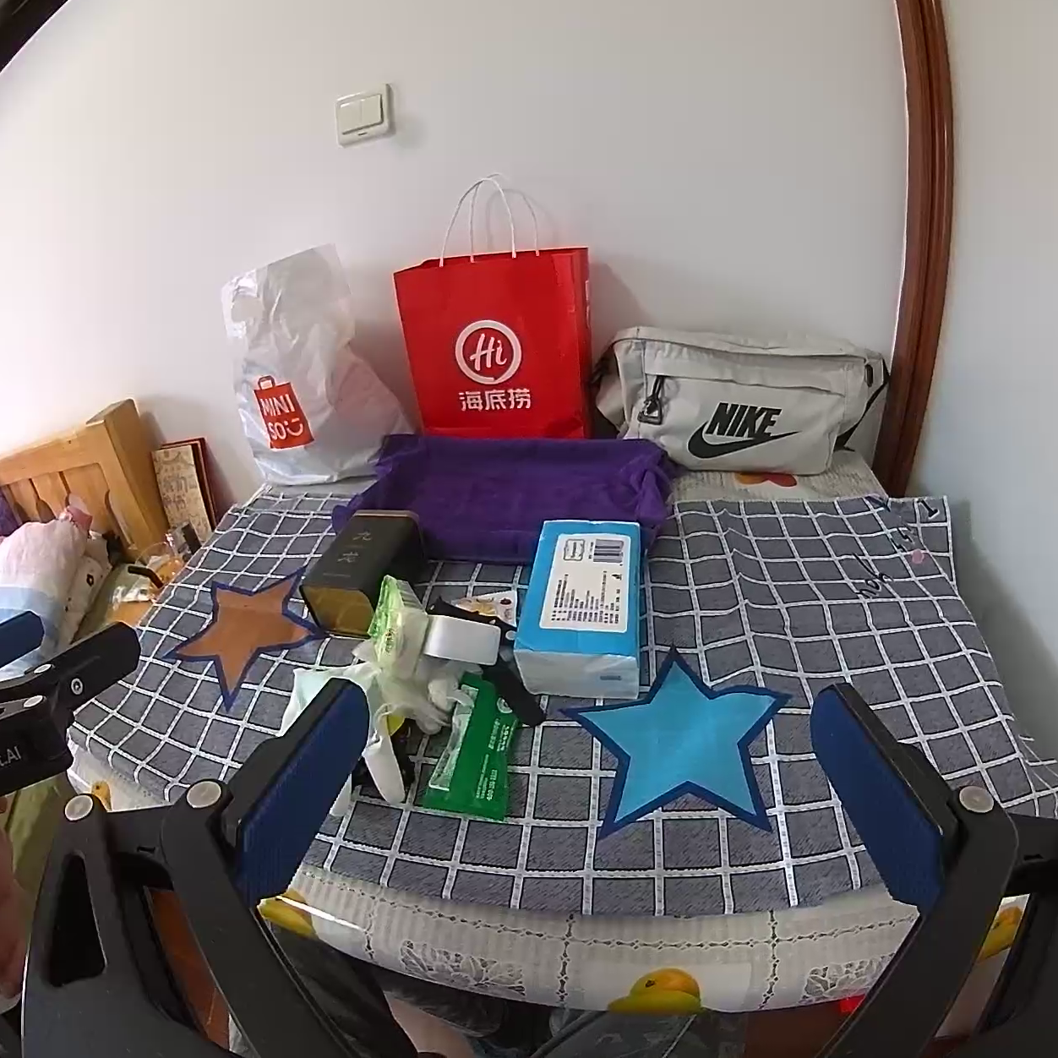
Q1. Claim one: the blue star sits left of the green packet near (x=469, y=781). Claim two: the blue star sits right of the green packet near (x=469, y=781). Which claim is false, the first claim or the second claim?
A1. the first claim

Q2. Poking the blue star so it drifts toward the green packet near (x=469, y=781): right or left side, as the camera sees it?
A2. right

